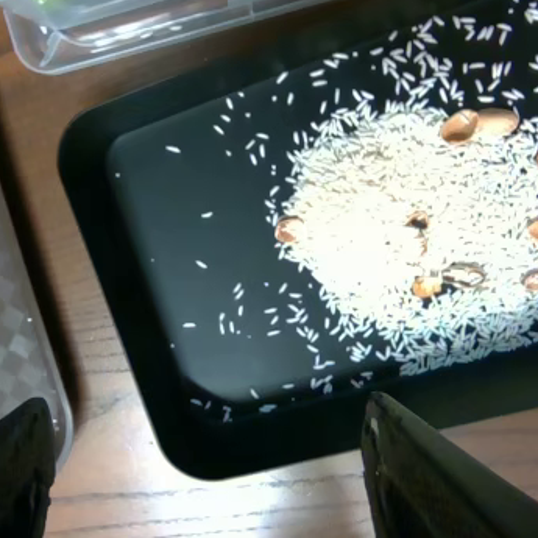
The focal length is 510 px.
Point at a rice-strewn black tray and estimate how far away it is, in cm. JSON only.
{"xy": [148, 189], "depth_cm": 26.6}
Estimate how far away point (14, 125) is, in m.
0.28
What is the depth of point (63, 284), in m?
0.29
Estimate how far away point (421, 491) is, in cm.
6.7
